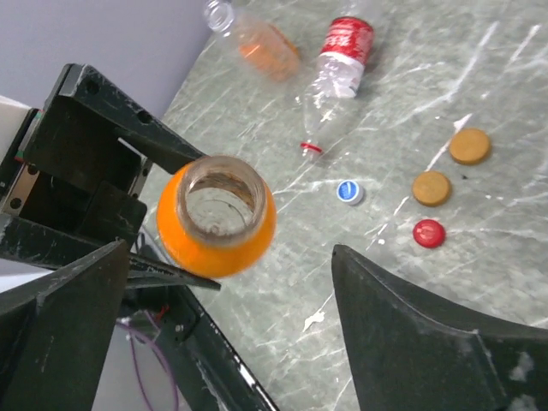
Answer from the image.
### To pass between the bottle at pixel 247,34 and the red cap at pixel 429,231 without going around either, which side of the red cap at pixel 429,231 should the fingers skim past, right or left?
left

### Which edge of the image, left or right, should be trimmed inward to remove the bottle at pixel 247,34 while keeping the red cap at pixel 429,231?
left

